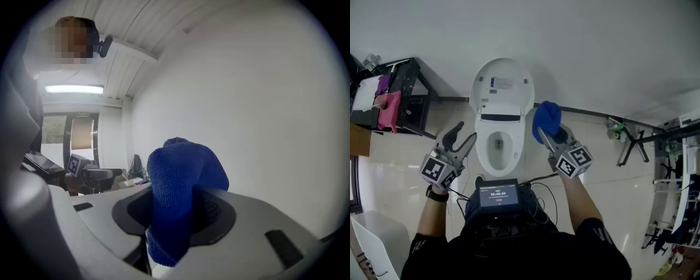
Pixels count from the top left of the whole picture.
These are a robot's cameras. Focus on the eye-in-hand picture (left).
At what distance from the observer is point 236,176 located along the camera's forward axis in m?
0.406

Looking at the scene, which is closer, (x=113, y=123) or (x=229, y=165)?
(x=229, y=165)

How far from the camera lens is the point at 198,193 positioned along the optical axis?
0.071m

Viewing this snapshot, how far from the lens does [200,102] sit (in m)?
0.592

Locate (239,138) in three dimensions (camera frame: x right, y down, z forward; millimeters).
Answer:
(377, -3, 418)

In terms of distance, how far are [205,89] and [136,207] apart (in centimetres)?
71.5

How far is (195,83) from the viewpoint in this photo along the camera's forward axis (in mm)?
610

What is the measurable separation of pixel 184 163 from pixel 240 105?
559 mm

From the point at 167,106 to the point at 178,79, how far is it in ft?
1.041

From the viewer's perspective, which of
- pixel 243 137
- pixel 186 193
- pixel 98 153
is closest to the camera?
pixel 186 193

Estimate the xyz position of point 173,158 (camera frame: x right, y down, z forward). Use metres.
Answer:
(-0.002, 0.019, 0.079)

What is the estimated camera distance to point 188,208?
0.220 feet

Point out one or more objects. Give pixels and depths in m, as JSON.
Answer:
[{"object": "cloth", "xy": [178, 191], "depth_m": 0.068}]

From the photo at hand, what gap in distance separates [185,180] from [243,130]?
51.6 cm

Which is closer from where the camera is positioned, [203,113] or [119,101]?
[203,113]

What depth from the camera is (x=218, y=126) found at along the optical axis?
1.652 feet

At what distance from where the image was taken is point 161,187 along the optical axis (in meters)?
0.069

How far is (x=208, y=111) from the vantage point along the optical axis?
551mm
